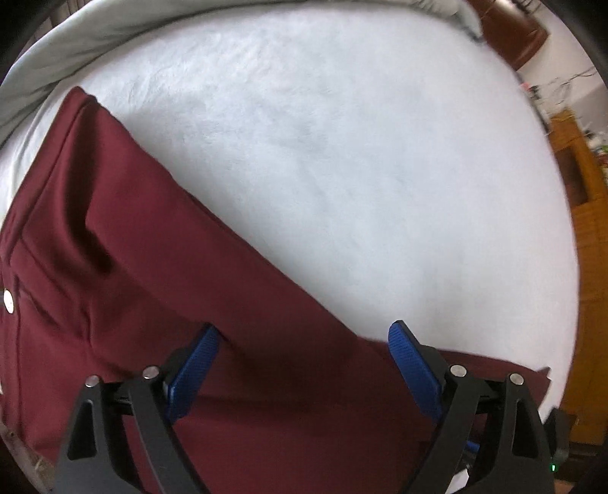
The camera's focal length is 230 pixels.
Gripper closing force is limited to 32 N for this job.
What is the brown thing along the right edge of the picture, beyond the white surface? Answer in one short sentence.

It looks like a piece of wooden furniture, such as a cabinet.

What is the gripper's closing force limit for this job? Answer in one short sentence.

The closing force limit is 32 N.

Give the depth of the spot at (170,243) relative to the camera. Measure in millimetres.

111 millimetres

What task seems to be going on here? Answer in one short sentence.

A gripper seems to be handling or folding a piece of clothing laid out on a bed.

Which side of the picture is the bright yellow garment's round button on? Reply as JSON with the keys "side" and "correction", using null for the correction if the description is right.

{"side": "left", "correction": "The garment with the round button is dark red, not bright yellow."}

need distance the white bed sheet near (342,151) to the spot at (286,257)
Measure in millimetres.

101 millimetres

